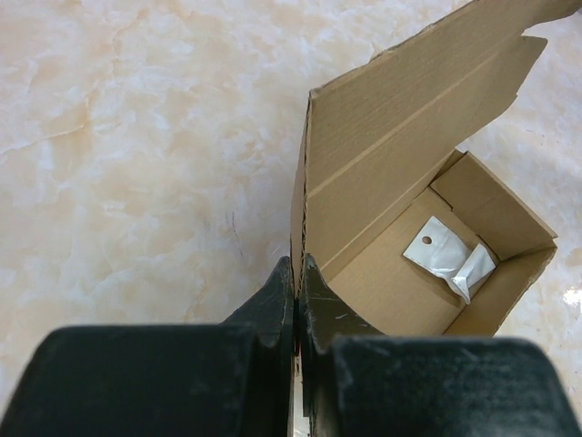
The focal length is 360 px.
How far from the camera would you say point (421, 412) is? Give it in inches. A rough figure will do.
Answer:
Maybe 1 in.
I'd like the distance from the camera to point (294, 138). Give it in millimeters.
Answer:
Maybe 303 mm.
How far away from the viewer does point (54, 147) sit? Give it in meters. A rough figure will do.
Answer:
Approximately 0.25 m.
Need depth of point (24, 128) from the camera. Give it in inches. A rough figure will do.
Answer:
About 10 in from the camera.
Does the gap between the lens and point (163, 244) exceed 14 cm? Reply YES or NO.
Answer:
YES.
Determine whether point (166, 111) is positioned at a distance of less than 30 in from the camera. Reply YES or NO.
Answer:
YES.
